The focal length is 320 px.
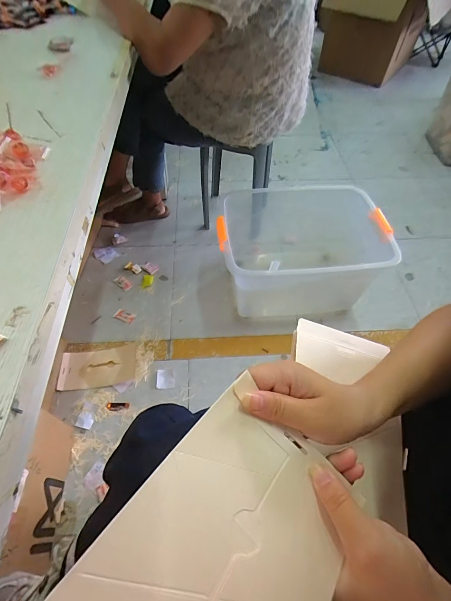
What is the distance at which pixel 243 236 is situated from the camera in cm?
131.2

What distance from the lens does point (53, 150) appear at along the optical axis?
1.422ft

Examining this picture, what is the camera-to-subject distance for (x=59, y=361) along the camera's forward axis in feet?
3.33

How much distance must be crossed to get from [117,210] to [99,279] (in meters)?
0.44

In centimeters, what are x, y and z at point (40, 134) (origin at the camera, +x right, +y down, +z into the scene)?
(-27.1, -24.3, 46.6)

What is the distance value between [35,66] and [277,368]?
0.69 m

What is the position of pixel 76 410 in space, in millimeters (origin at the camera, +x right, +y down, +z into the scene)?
(-440, 325, 941)

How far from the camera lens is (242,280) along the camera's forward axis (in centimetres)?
86.9

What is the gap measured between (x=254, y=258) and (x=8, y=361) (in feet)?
3.57

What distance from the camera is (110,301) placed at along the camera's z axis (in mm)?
1159

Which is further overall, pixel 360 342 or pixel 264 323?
pixel 264 323

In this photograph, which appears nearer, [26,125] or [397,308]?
[26,125]

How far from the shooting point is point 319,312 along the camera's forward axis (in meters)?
1.15

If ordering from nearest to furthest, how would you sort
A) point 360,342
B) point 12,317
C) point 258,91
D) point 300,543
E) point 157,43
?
point 300,543 → point 12,317 → point 360,342 → point 157,43 → point 258,91

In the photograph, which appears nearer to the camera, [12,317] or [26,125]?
[12,317]

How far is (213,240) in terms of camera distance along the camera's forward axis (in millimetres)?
1326

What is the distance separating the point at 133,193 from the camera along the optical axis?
1250 millimetres

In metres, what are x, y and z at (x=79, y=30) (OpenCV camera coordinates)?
(-0.346, -0.637, 0.751)

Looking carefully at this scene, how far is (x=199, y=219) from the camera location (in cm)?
141.0

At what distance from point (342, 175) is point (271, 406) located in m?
1.72

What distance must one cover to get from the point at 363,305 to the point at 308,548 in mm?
1097

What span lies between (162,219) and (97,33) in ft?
2.30

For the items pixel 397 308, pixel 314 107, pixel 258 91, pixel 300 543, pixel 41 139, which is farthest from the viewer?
pixel 314 107
